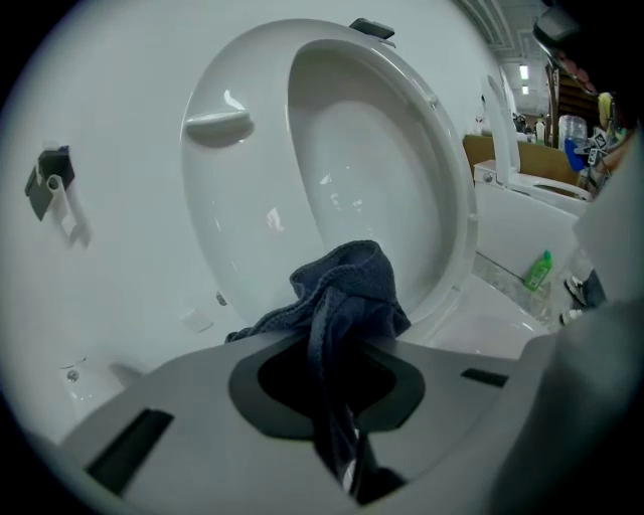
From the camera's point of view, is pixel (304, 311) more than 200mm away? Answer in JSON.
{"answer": false}
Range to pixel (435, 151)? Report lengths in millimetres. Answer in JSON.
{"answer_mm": 180}
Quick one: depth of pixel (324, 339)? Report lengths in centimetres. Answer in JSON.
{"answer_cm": 8.3}
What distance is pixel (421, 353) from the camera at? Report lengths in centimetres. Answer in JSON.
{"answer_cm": 6.1}
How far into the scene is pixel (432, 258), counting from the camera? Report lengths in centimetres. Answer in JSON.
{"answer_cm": 22.8}
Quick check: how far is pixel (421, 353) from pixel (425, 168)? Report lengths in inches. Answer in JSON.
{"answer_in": 10.0}
